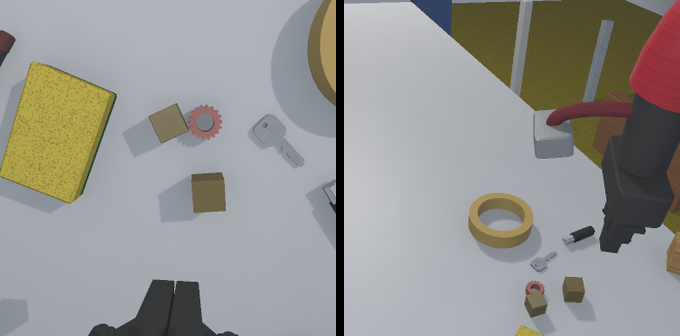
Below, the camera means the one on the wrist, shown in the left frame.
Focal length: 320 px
**Question:** Guess how far the surface at (326, 108) is from the lens.
a. 23.2 centimetres
b. 13.1 centimetres
**Answer:** a. 23.2 centimetres

**Question:** distance camera the key near (275, 136)
a. 16.8 centimetres
b. 23.6 centimetres
**Answer:** b. 23.6 centimetres

**Question:** Range to the block near (208, 193)?
a. 224.3 centimetres
b. 104.8 centimetres
c. 22.9 centimetres
d. 48.9 centimetres
**Answer:** c. 22.9 centimetres

**Question:** Range to the sponge near (56, 132)?
a. 22.8 centimetres
b. 45.2 centimetres
c. 11.5 centimetres
d. 89.7 centimetres
**Answer:** a. 22.8 centimetres

**Question:** Which is closer: the surface at (182, 207), the surface at (58, 74)?
a. the surface at (58, 74)
b. the surface at (182, 207)
**Answer:** a. the surface at (58, 74)

**Question:** Depth of the gear near (214, 126) from the viewer?
a. 89.0 centimetres
b. 45.4 centimetres
c. 23.1 centimetres
**Answer:** c. 23.1 centimetres

**Question:** Depth to the surface at (149, 78), please.
a. 9.4 centimetres
b. 23.8 centimetres
c. 14.9 centimetres
**Answer:** b. 23.8 centimetres

